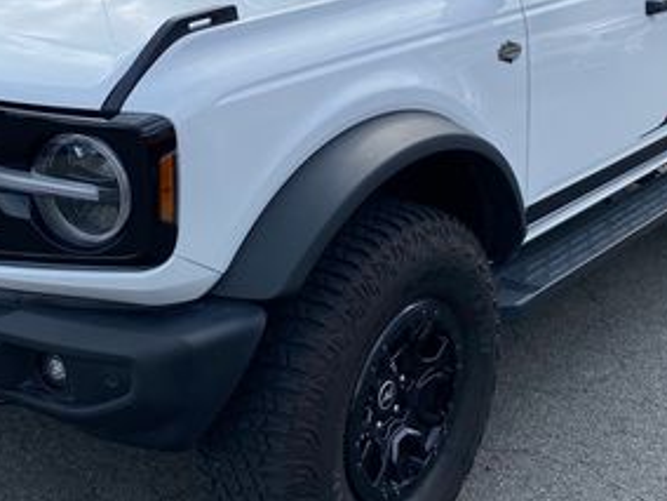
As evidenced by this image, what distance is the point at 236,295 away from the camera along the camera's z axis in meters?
2.30

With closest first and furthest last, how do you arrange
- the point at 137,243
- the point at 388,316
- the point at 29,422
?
the point at 137,243, the point at 388,316, the point at 29,422

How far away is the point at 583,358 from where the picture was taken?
3.95 m

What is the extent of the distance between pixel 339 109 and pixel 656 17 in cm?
169

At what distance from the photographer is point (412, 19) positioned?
8.87 ft

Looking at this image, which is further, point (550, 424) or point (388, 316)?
point (550, 424)

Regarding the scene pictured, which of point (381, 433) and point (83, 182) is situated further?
point (381, 433)

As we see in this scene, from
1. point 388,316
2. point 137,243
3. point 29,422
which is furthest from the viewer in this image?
point 29,422

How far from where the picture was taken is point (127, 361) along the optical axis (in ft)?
7.13

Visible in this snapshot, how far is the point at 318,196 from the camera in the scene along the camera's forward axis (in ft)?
7.72

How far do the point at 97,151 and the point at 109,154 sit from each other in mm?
47

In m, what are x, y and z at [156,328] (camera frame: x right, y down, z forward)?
(-0.35, 0.15, 2.23)

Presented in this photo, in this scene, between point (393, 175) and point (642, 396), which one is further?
point (642, 396)

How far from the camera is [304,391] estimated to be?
2.39 m

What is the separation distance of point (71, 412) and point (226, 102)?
0.69 m

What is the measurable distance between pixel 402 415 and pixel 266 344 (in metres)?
0.53

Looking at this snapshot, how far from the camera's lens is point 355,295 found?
96.5 inches

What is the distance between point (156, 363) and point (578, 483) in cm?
151

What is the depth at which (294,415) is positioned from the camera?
94.0 inches

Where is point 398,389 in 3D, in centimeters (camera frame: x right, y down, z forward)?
(15, 33, 277)

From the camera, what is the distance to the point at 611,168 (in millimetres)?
3735

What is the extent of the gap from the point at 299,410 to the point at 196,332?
31 cm

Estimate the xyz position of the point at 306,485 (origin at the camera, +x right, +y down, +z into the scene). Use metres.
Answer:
(-0.06, 0.49, 2.45)
